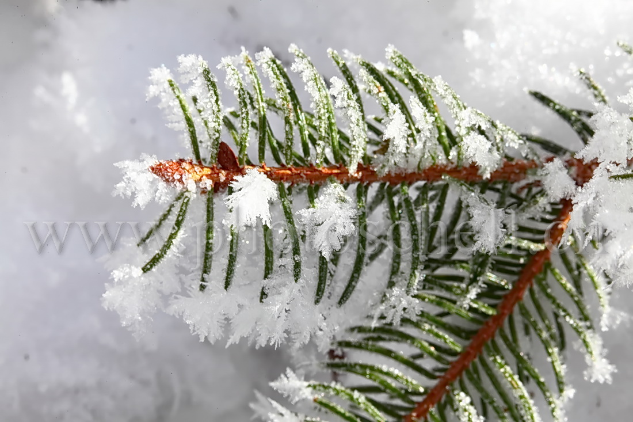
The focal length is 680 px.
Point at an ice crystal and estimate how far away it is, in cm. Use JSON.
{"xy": [329, 219], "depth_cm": 9.3}
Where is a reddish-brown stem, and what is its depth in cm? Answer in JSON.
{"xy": [336, 171], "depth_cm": 10.0}
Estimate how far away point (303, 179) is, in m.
0.098
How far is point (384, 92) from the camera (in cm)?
9.9
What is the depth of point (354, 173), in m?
0.100
